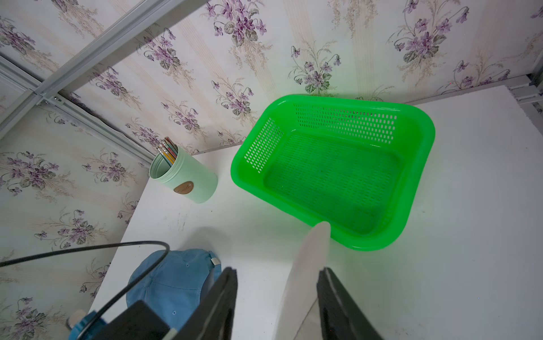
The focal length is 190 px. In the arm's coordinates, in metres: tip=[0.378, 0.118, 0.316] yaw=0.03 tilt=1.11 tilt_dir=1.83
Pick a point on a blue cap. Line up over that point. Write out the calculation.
Blue cap: at (168, 289)
Where the gripper would land: (349, 299)
Error right in the image ≈ -0.329 m
Error up in the image ≈ 0.012 m
Image right, in the arm's axes = (cos(yaw), sin(yaw)) = (cos(0.03), sin(0.03)) = (1.000, 0.030)
Image up, in the arm's axes = (-sin(yaw), cos(yaw)) = (-0.030, 1.000)
Move = error right × image right + error up × image up = -0.329 × (1.000, 0.030) + 0.012 × (-0.030, 1.000) = (-0.329, 0.002) m
New position = tip + move = (0.378, 0.118) + (-0.329, 0.002) = (0.049, 0.120) m
Distance to move = √((-0.329)² + 0.002²) = 0.329 m
Lined up before the move (within 0.02 m)? 0.329 ≥ 0.02, so no
